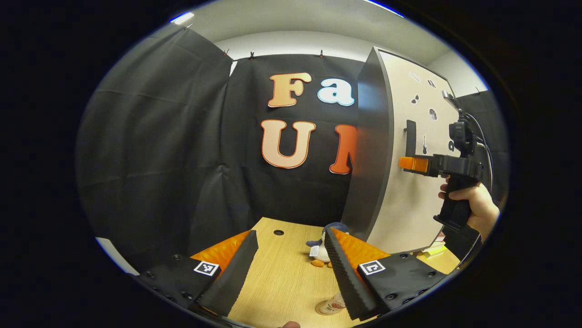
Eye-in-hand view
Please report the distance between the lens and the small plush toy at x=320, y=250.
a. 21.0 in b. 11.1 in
a.

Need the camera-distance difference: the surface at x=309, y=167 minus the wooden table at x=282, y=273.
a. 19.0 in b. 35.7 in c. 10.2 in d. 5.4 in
a.

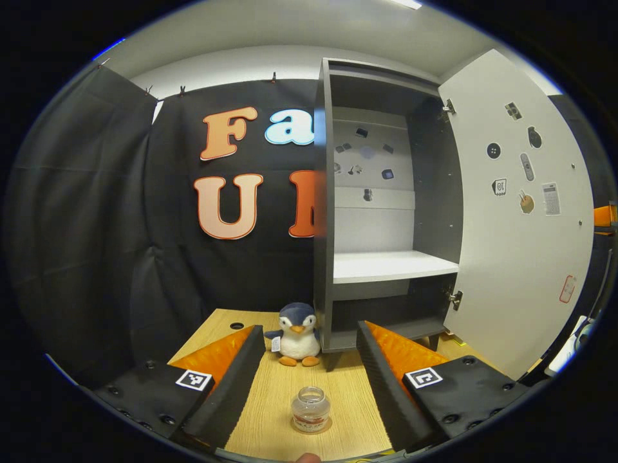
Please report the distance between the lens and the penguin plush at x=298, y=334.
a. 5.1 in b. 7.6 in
b.

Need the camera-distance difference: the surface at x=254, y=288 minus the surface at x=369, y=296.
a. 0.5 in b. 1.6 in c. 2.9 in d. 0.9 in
c.

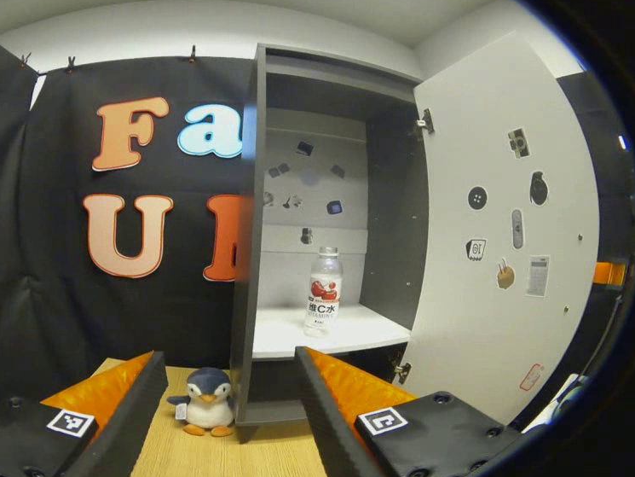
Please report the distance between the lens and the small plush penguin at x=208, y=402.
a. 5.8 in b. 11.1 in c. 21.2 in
c.

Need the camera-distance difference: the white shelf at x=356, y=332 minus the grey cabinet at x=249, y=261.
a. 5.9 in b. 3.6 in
a.

